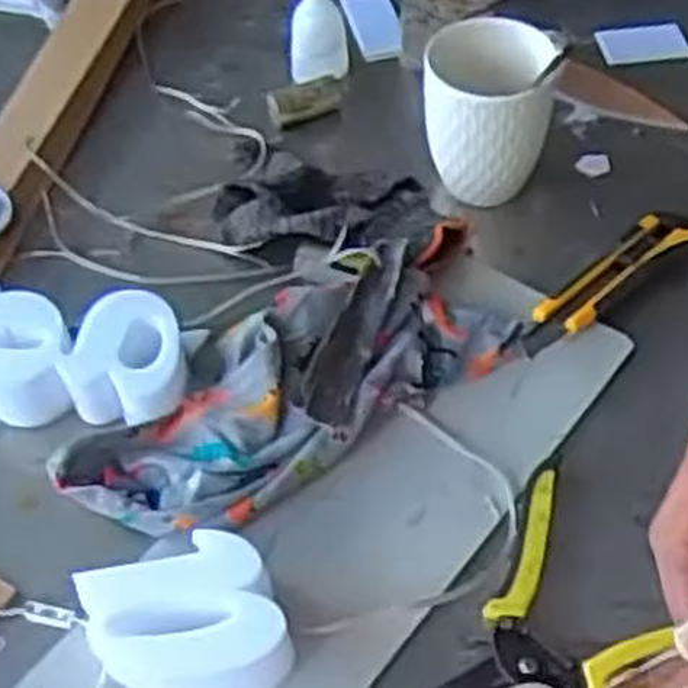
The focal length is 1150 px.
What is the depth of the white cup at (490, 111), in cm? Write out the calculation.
Endpoints: (487, 15), (487, 207)
True size ~ 12.4 cm
Size in the image = 207 - 15 = 192 px
Distance from the camera = focal length * true size / size in the image = 1150 * 12.4 / 192 = 74.3 cm
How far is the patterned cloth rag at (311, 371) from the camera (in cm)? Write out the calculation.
Endpoints: (61, 495), (414, 248)
True size ~ 24.2 cm
Size in the image = sqrt((414 - 61)**2 + (495 - 248)**2) = 431 px
Distance from the camera = focal length * true size / size in the image = 1150 * 24.2 / 431 = 64.6 cm
